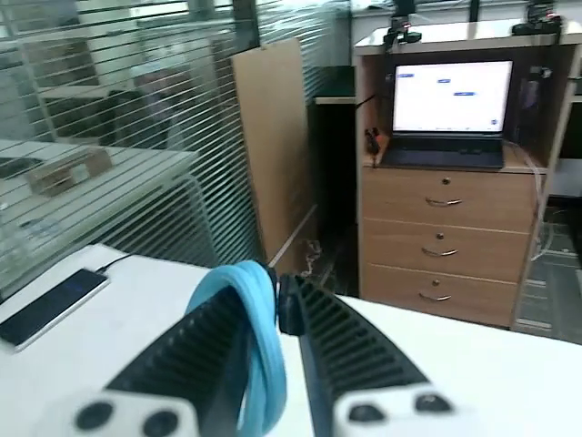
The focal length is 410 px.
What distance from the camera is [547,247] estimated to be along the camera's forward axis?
177.3cm

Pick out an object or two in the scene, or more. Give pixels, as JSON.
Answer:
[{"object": "strap", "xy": [259, 365]}]

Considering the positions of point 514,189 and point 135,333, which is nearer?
point 135,333

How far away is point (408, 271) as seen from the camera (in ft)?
4.62

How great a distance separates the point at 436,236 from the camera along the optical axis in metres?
1.30

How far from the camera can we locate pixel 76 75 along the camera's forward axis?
758 mm

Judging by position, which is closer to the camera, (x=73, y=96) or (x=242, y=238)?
(x=73, y=96)

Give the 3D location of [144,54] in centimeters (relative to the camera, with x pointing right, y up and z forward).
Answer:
(-30.5, 34.0, 88.2)

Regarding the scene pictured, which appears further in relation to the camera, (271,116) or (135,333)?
(271,116)

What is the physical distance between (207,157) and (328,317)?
3.362ft

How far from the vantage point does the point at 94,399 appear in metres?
0.08

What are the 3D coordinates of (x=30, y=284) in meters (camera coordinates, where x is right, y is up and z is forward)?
(-0.421, -0.116, 0.678)

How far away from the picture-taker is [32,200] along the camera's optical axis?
0.71 metres

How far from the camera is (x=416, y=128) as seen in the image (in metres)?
1.37

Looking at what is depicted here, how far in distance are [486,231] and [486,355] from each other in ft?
2.75

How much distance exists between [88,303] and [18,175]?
260 mm

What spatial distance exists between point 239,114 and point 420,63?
0.58 metres

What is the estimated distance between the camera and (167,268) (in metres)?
0.68
